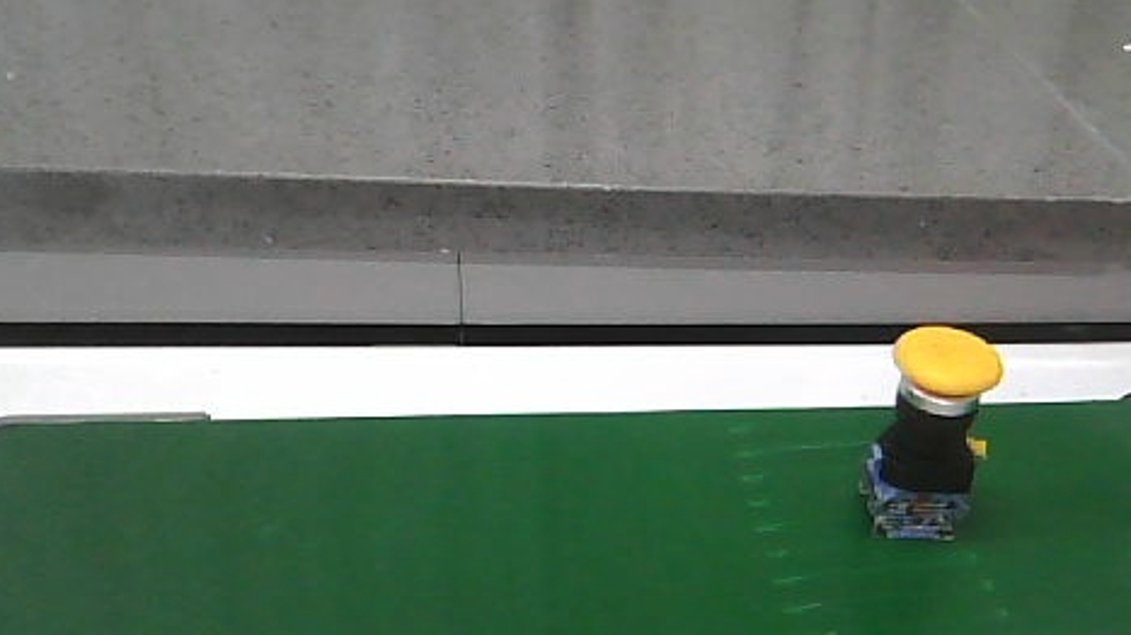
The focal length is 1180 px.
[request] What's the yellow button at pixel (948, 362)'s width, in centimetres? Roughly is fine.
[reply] About 4 cm
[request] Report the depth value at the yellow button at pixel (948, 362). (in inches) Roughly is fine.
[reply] About 16 in
